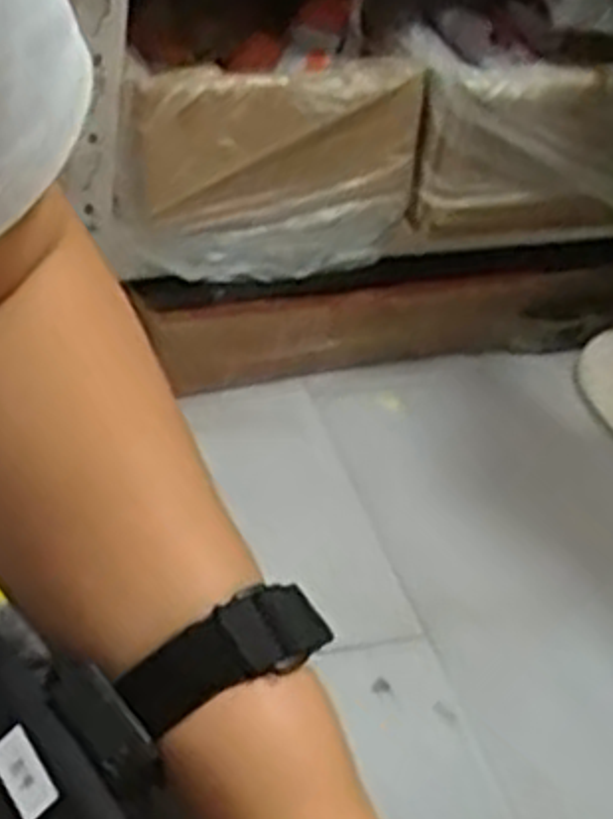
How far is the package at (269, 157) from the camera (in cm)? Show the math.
Edges: (117, 175), (414, 173)
Real size ≈ 26.5 cm
Apparent size = √((414 − 117)² + (175 − 173)²) = 297 px
Focal length ≈ 1280 px
Depth = focal length × real size / apparent size = 1280 × 26.5 / 297 = 114.2 cm
